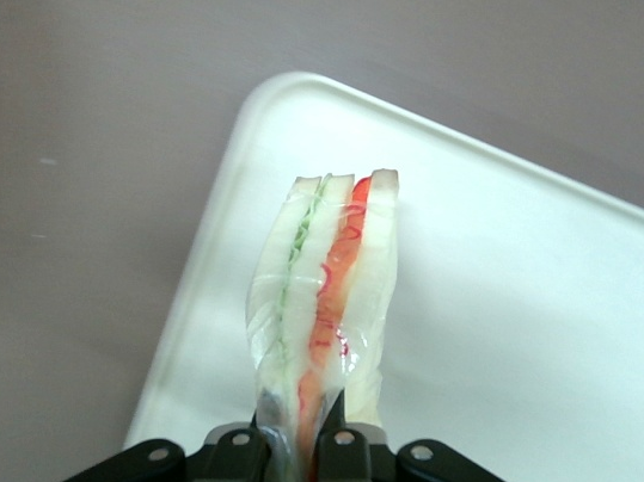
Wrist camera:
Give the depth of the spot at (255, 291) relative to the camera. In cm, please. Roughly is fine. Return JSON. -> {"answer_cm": 16}
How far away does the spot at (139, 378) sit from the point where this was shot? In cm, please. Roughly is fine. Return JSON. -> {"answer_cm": 28}
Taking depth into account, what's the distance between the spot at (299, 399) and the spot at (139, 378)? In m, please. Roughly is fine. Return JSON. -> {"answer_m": 0.19}
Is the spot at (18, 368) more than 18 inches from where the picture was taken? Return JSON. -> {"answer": false}
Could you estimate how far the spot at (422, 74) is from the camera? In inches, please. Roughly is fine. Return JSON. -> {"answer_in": 10}
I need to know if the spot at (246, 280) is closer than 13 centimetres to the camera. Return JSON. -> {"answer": false}
